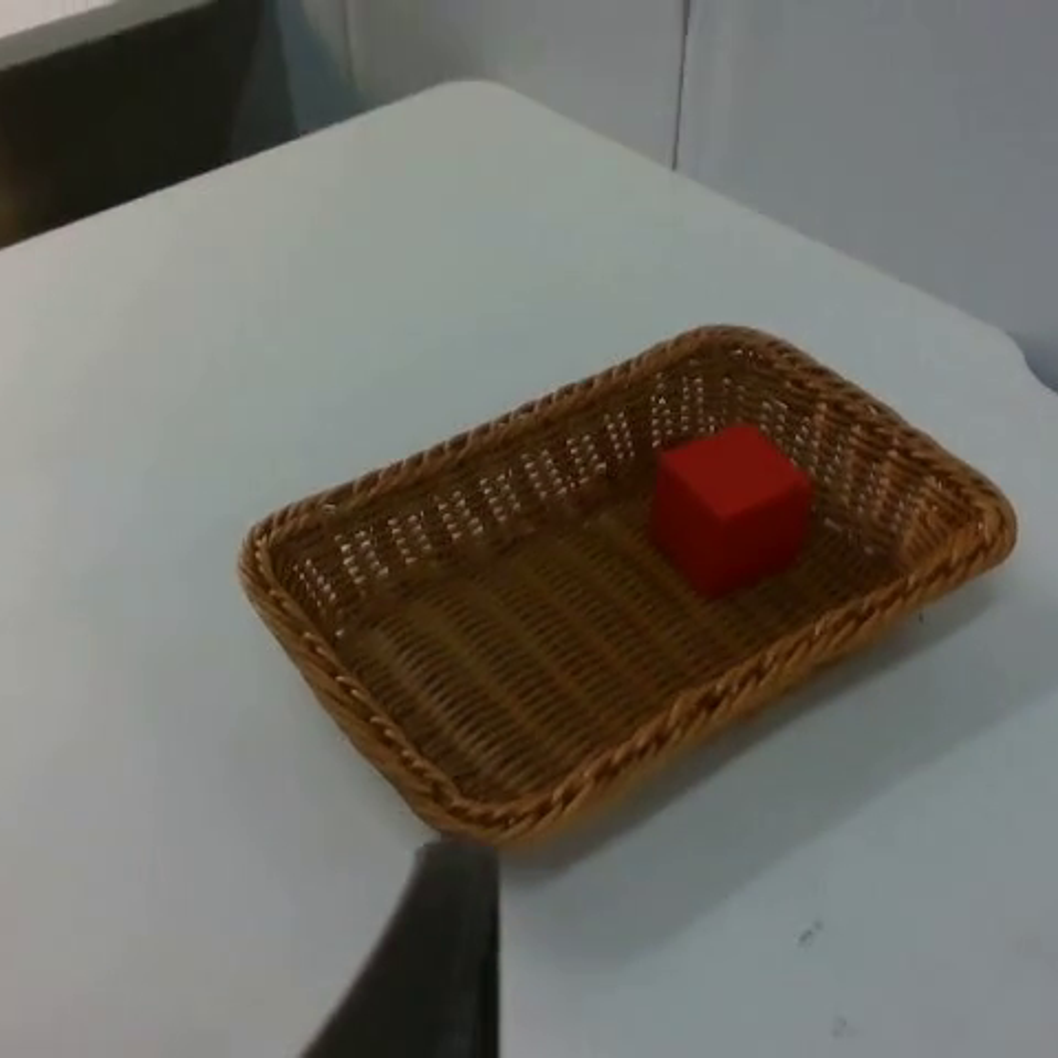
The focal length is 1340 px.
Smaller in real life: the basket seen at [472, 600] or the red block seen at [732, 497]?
the red block
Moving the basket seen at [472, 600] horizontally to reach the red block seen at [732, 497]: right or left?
right
